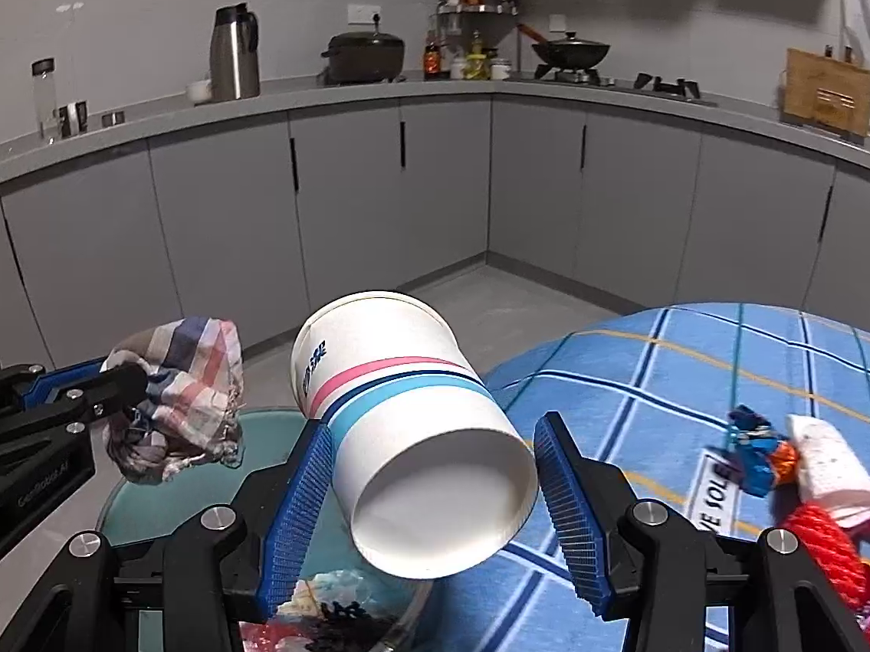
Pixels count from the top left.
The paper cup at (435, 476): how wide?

0.042 m

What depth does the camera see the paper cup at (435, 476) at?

0.109 m

